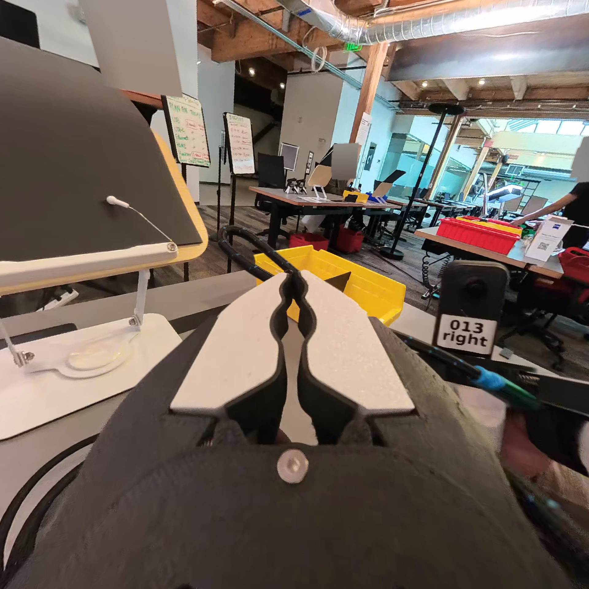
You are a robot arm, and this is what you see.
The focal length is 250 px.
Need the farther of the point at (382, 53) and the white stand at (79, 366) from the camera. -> The point at (382, 53).
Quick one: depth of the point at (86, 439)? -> 0.25 m.
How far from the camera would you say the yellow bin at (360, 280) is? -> 0.62 m.
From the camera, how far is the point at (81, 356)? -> 0.35 m.
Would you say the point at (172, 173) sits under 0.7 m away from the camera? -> Yes.
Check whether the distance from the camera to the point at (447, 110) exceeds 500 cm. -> No.
